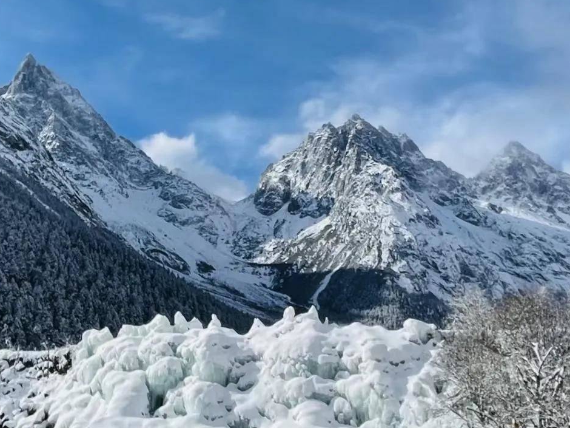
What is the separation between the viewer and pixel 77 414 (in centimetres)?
4280

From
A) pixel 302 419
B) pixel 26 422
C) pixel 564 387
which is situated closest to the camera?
pixel 564 387

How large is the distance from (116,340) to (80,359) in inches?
137

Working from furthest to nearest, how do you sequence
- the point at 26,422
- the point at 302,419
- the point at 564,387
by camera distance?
1. the point at 26,422
2. the point at 302,419
3. the point at 564,387

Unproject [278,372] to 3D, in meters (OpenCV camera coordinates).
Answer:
(-0.42, 9.96, 41.94)

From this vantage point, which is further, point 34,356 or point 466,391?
point 34,356

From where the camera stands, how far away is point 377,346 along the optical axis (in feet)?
138

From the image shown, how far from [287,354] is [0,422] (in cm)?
2184

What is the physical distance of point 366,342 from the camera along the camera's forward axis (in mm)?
43349

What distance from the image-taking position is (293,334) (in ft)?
145

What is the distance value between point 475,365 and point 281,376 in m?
12.5

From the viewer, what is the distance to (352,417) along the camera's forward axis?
39.4 m

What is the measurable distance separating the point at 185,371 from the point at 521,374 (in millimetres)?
21544

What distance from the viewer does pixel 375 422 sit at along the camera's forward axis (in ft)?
126

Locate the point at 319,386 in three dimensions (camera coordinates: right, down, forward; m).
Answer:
(2.11, 10.52, 40.78)

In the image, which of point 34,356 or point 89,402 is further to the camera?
point 34,356

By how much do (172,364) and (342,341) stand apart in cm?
1120

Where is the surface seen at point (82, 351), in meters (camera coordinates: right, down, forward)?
(-14.86, 10.10, 48.58)

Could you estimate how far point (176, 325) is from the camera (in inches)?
1918

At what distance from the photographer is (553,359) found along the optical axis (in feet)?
112

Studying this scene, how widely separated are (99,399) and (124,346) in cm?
390

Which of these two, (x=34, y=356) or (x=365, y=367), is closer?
(x=365, y=367)

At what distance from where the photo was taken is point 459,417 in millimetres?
36997
